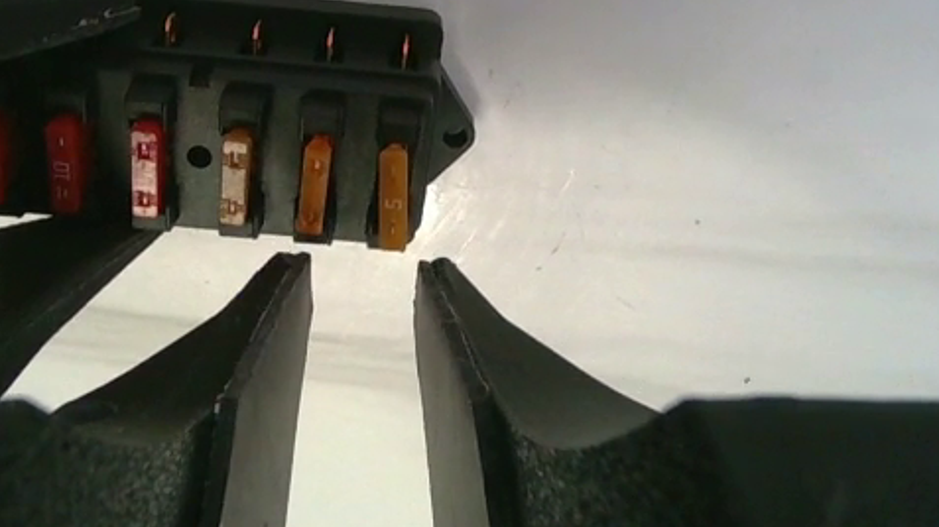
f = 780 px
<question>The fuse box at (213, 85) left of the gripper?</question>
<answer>yes</answer>
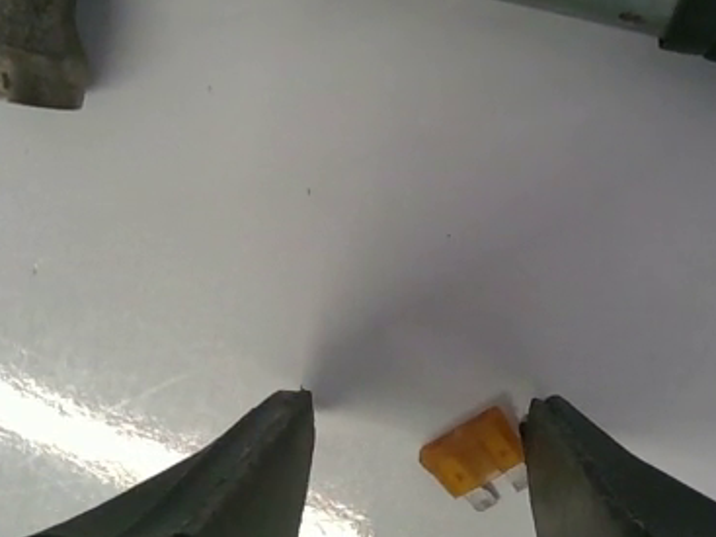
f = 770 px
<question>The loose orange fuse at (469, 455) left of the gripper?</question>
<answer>no</answer>
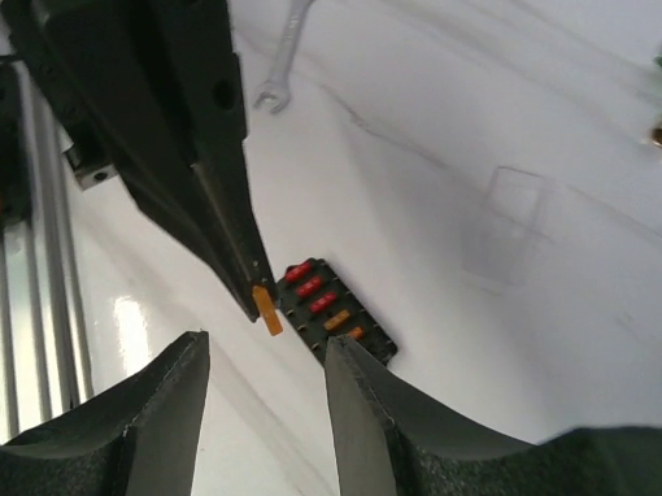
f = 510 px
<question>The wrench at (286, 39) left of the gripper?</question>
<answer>no</answer>
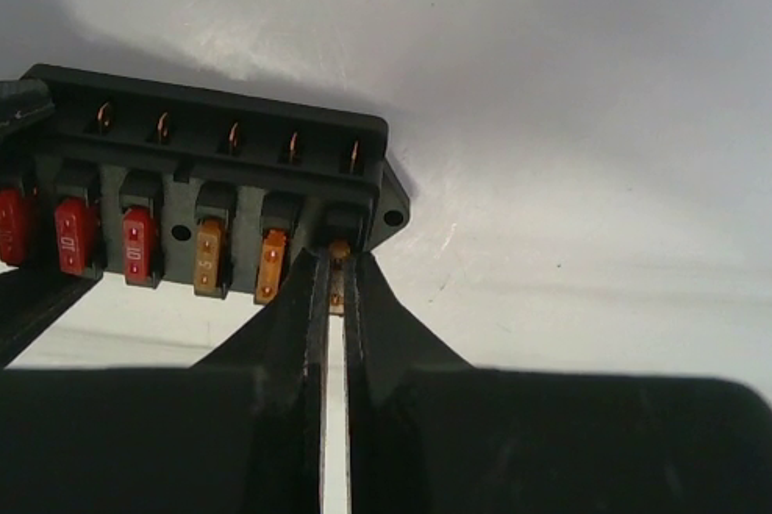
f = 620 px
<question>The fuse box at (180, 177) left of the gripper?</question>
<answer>yes</answer>
